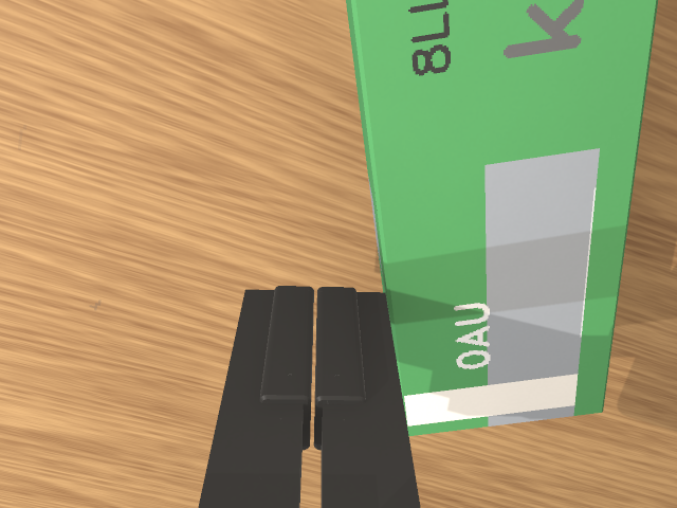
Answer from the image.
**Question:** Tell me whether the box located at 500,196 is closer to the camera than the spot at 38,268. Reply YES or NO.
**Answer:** YES.

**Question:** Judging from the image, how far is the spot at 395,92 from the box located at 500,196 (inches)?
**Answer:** Roughly 1.2 in in a straight line.

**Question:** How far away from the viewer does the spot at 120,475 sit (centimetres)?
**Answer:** It's about 21.4 cm away.

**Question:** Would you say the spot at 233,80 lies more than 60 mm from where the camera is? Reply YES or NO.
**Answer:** YES.

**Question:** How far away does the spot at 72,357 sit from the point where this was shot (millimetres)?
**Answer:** 184 mm.

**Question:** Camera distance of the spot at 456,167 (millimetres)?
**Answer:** Somewhere near 112 mm.

